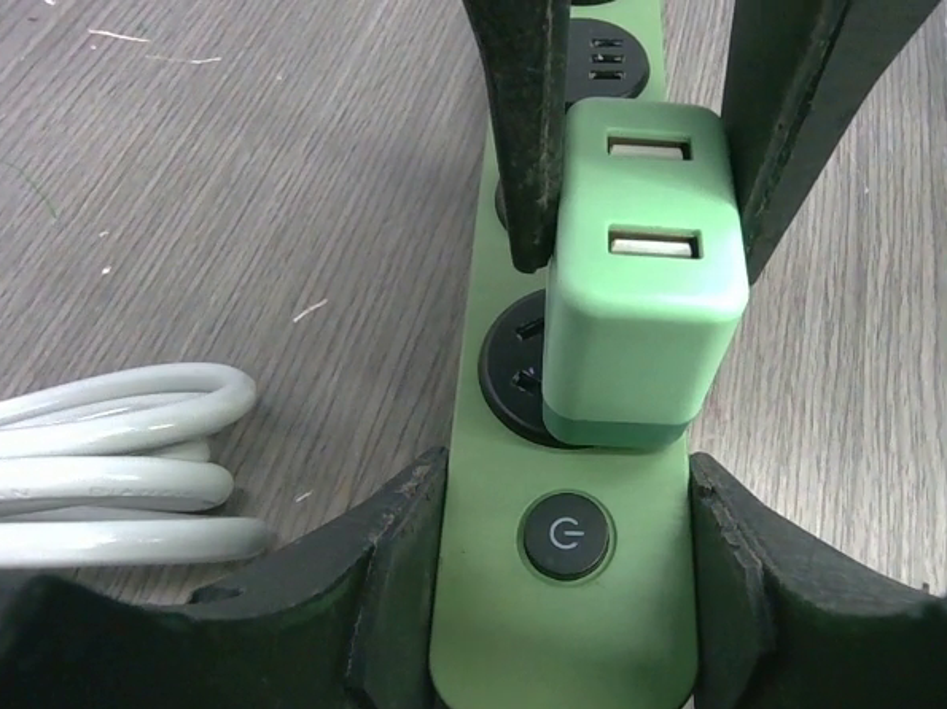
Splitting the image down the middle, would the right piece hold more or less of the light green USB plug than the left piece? more
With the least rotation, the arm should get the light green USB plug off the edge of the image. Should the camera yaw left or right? left
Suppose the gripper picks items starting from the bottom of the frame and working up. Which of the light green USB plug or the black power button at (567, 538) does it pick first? the black power button
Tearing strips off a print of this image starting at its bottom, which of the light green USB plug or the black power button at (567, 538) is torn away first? the black power button
